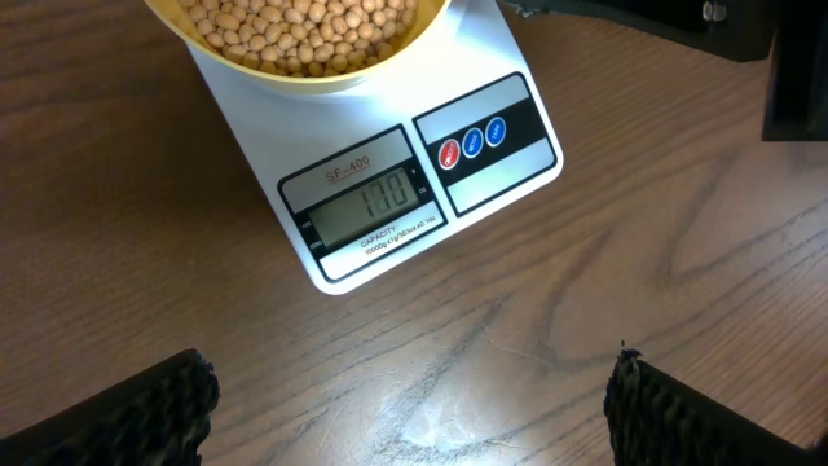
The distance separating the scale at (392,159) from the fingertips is 5.2 inches.
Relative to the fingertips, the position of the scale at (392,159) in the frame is higher.
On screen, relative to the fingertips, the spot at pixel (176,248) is higher.
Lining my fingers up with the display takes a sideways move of 1.1 inches left.
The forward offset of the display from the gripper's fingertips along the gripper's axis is 4.6 inches.
